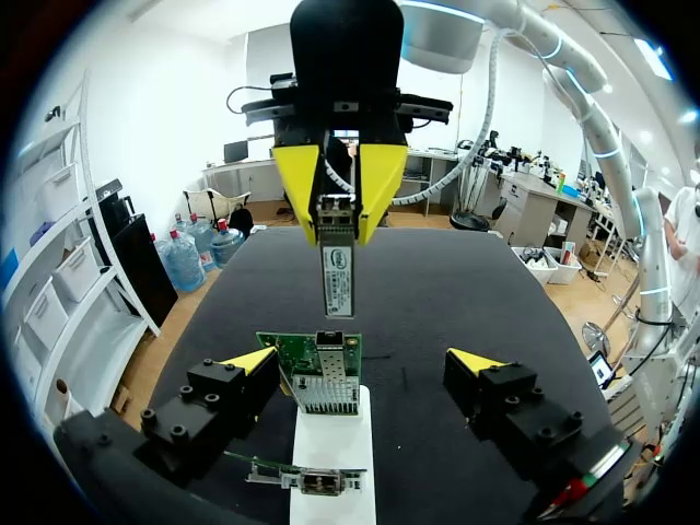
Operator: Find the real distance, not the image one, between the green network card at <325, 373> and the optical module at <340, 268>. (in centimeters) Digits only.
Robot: 7.4
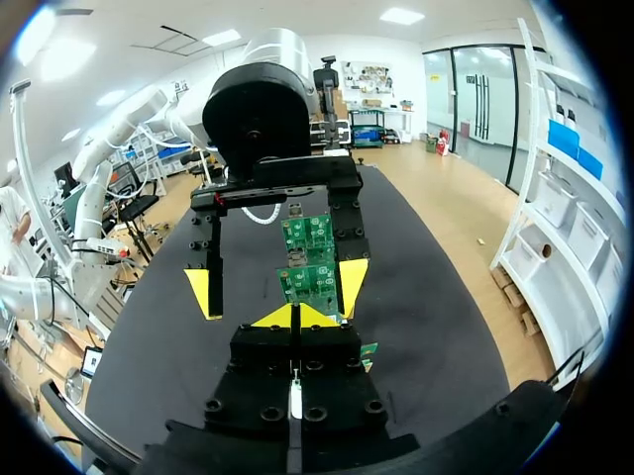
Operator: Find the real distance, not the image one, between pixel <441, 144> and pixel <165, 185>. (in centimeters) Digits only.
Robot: 553.0
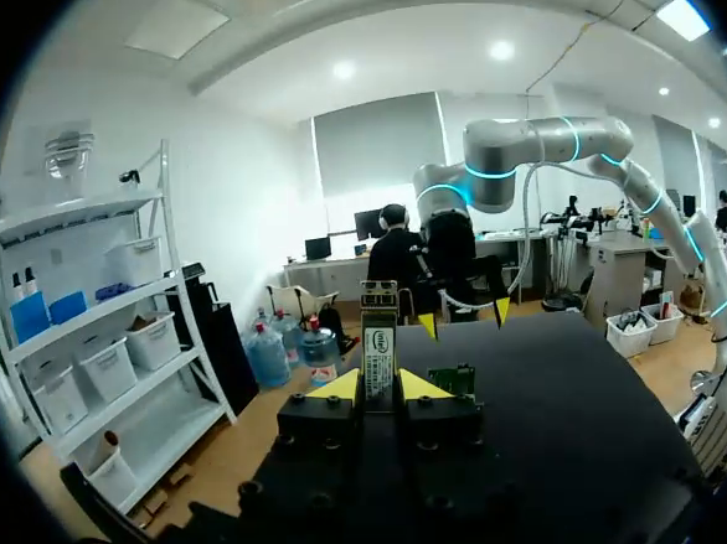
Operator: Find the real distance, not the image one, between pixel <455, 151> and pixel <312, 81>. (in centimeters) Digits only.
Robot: 179.4
